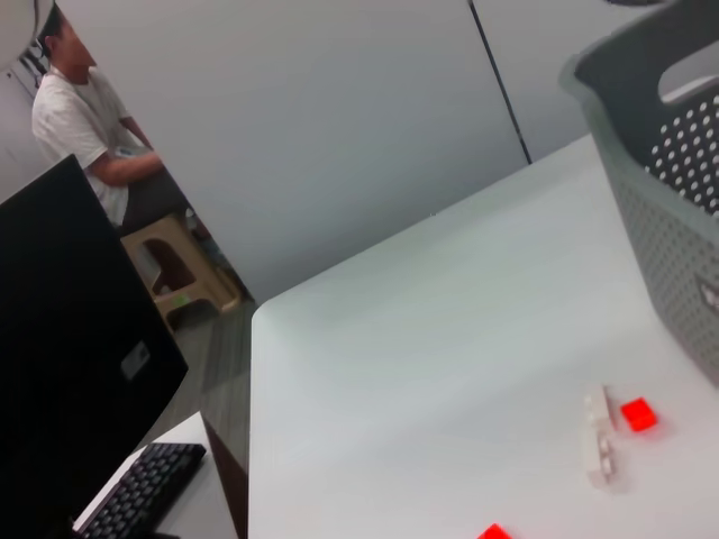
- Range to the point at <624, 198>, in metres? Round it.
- 0.40 m.
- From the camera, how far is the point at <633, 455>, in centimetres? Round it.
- 41 cm.
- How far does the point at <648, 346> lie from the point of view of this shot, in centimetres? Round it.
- 47 cm.
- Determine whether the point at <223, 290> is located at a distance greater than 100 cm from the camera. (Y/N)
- Y.
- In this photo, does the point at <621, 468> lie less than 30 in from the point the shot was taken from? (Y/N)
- Y.
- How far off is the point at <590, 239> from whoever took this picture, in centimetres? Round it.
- 61 cm.
